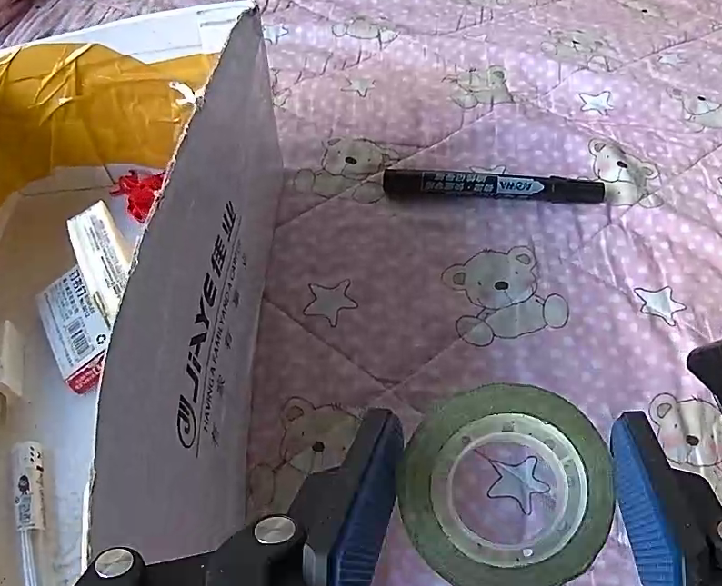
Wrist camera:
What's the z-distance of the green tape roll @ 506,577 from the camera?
roughly 4.0 inches
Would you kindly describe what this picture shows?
A gripper with blue-padded fingers is positioned around a roll of tape on a pink bear-print quilt, with a marker lying farther back and an open box holding small items on the left.
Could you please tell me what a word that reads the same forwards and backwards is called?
Such a word is called a palindrome.
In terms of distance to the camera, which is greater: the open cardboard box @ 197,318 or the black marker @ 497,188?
the black marker
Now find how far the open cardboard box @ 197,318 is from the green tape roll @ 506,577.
roughly 5.5 inches
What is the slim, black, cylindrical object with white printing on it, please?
A black marker pen.
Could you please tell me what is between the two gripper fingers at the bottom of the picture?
It is a roll of green tape.
